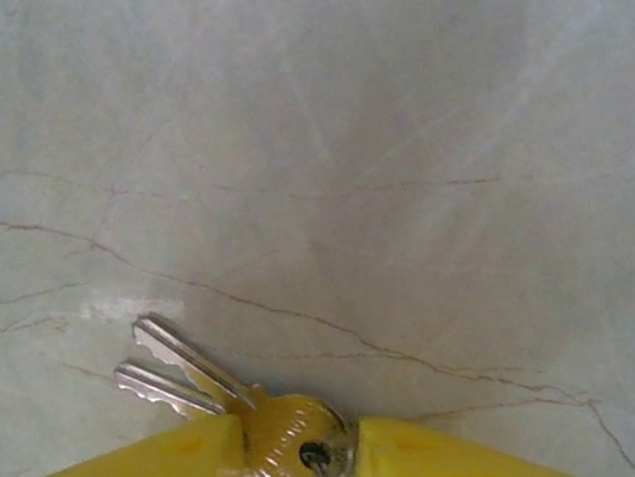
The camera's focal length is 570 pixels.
Looking at this photo, what's the depth of the spot at pixel column 407, row 325?
approximately 0.085 m
Need depth of the spot at pixel column 230, row 67 from the camera.
approximately 0.075 m
How far apart, point to point, are the spot at pixel column 395, row 229 and the spot at pixel column 134, row 407?
approximately 0.055 m
What depth would a depth sensor at the camera report for the spot at pixel column 259, row 162?
approximately 0.079 m
